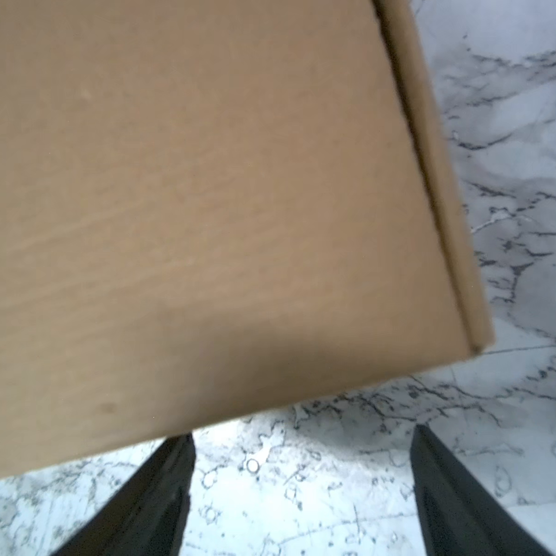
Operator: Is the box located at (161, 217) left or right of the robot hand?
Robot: Left
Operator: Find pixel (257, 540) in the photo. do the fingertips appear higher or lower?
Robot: Higher
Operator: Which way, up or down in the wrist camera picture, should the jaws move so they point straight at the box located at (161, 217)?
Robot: Up
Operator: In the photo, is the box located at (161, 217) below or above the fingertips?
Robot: Above
